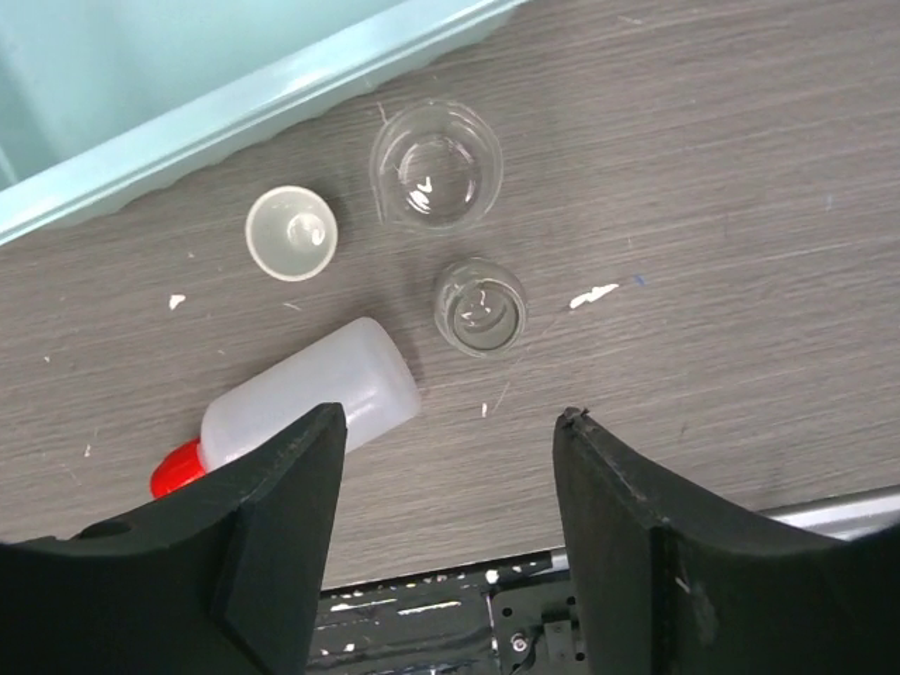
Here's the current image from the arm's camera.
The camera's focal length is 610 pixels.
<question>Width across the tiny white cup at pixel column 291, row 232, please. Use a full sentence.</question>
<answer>To fit around the tiny white cup at pixel column 291, row 232, the fingers should spread 0.044 m.</answer>
